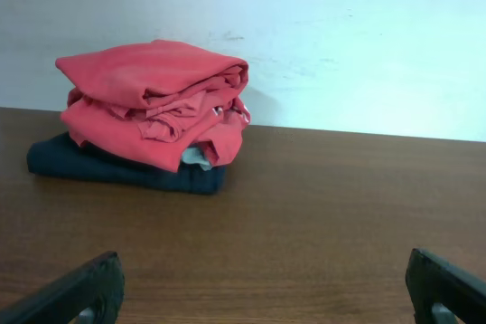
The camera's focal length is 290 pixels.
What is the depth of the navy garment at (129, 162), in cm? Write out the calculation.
Real span ≈ 27.3 cm
Edges: (28, 151), (224, 174)
Span in pixels = sqrt((224 - 28)^2 + (174 - 151)^2) = 197 px
Depth = focal length * real span / span in pixels = 290 * 27.3 / 197 = 40.2 cm
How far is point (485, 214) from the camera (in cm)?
42.5
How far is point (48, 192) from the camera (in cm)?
37.9
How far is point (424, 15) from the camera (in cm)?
52.9
